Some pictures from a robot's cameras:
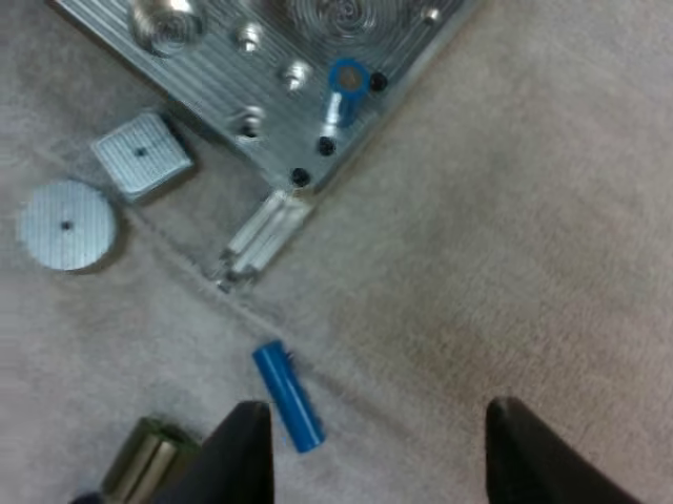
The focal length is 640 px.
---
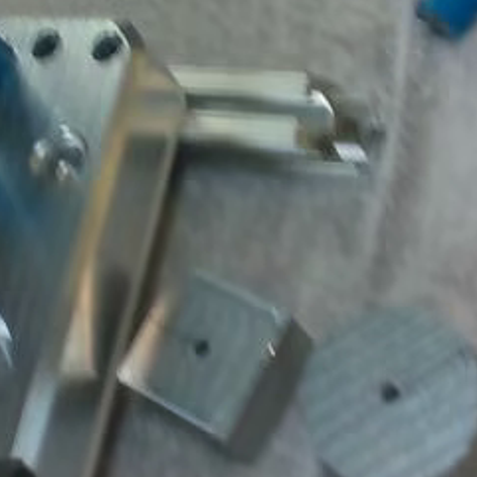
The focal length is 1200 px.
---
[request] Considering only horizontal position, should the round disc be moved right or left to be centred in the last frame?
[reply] Left
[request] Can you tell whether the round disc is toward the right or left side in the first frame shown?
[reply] Left
